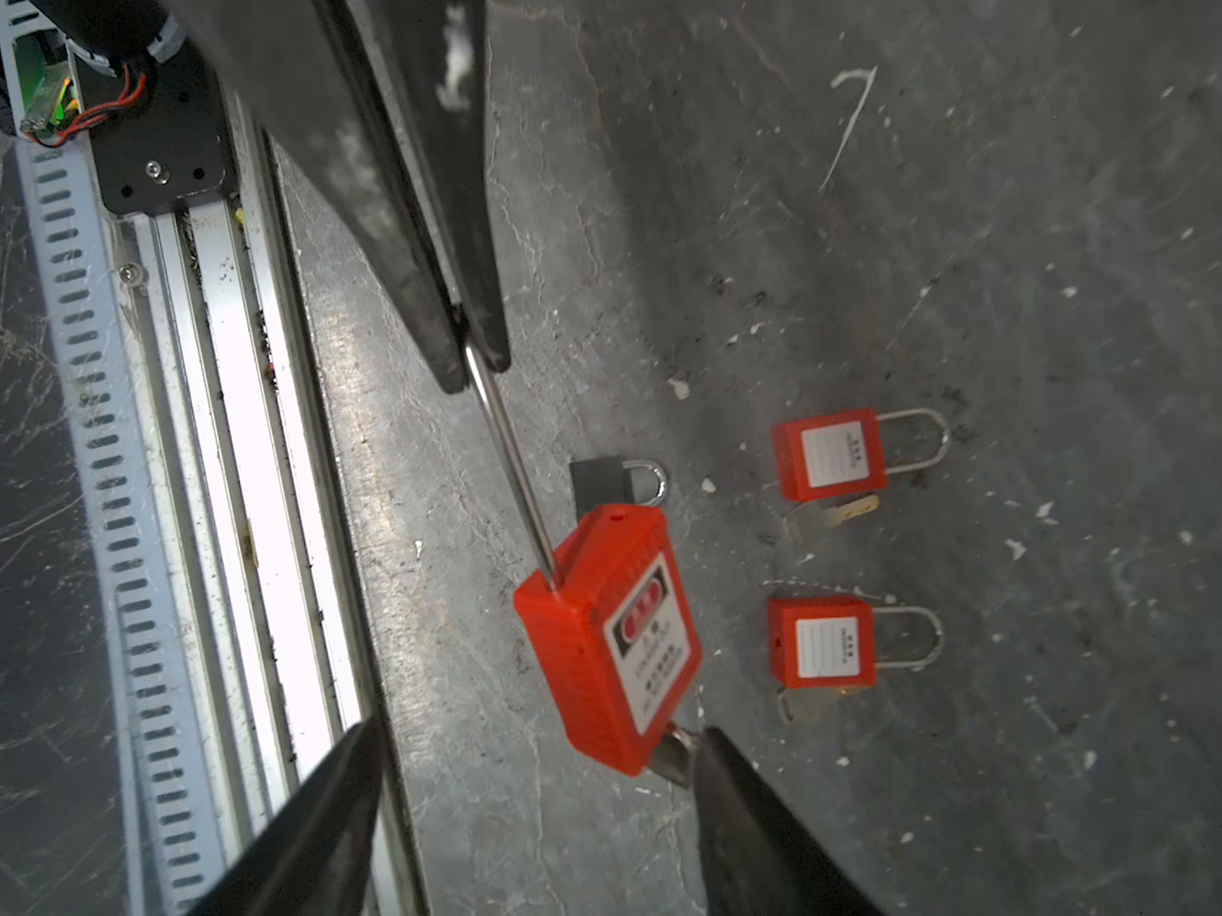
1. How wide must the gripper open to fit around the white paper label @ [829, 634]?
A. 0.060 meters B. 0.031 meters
B
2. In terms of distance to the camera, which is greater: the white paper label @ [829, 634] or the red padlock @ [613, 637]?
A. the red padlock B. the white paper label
B
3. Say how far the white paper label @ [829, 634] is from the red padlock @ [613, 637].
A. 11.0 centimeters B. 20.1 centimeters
B
